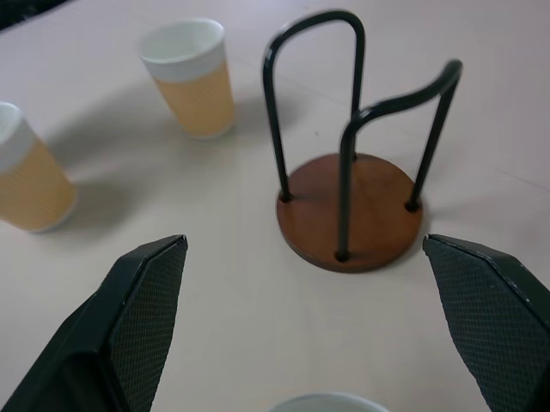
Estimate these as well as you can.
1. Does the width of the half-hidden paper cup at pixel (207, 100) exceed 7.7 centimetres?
no
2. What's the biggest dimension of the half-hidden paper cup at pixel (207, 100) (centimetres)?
9.8 centimetres
